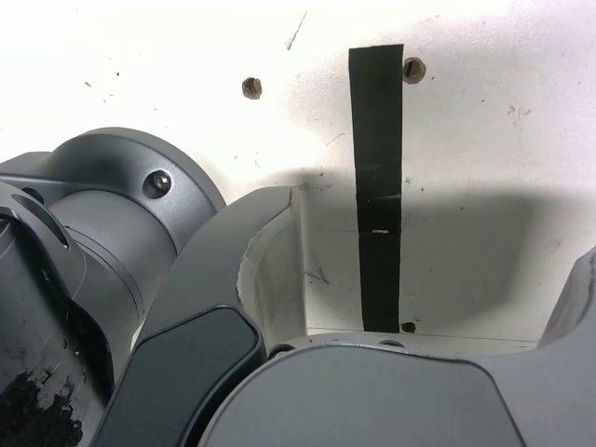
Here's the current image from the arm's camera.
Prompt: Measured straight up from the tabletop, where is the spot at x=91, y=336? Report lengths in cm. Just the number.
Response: 7.9

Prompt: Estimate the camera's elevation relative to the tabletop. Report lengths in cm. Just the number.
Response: 15.2

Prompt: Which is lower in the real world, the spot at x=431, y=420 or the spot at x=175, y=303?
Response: spot at x=175, y=303

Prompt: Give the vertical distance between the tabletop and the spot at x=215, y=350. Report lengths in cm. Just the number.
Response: 11.1

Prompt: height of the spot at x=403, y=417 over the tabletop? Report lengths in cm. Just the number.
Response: 12.1

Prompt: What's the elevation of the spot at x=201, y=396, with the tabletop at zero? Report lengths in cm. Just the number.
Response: 12.0

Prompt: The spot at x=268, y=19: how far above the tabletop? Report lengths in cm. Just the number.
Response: 0.0

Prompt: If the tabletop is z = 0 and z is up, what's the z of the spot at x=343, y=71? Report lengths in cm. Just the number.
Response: 0.0

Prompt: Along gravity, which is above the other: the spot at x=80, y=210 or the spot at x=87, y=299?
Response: spot at x=87, y=299

